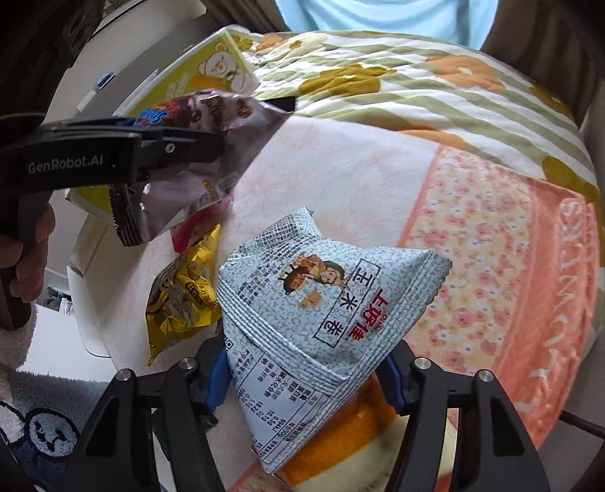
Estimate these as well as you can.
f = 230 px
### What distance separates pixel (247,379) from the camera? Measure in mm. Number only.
88

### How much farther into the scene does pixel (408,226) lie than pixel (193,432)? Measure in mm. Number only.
110

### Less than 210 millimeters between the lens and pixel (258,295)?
Yes.

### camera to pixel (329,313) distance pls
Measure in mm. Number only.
88

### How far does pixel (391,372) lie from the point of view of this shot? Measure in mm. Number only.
77

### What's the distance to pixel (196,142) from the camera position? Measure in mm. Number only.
92

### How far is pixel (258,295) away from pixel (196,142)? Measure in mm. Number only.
78

